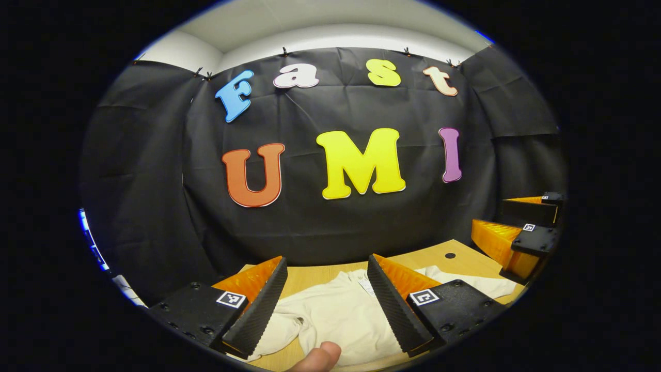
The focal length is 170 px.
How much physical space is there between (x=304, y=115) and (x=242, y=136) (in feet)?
0.991

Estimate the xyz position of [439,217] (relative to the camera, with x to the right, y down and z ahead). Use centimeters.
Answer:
(47.3, 13.1, 59.0)

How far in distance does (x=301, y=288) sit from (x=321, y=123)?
2.338ft

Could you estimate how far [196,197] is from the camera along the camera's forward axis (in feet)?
1.974

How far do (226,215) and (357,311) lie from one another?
663mm

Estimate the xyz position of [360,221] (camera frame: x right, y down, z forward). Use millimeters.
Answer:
(116, 134, 603)

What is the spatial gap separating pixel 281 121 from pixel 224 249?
75.0cm

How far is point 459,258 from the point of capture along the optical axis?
49.4 cm

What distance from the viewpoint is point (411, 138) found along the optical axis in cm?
57.8

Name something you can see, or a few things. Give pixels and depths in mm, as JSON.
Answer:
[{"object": "bare wooden counter", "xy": [454, 258], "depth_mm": 503}]

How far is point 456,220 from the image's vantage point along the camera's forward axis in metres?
0.561

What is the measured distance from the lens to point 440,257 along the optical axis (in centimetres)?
55.4

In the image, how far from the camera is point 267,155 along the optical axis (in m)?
0.637

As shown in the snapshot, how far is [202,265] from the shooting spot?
1.908ft

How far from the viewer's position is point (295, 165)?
0.627 meters
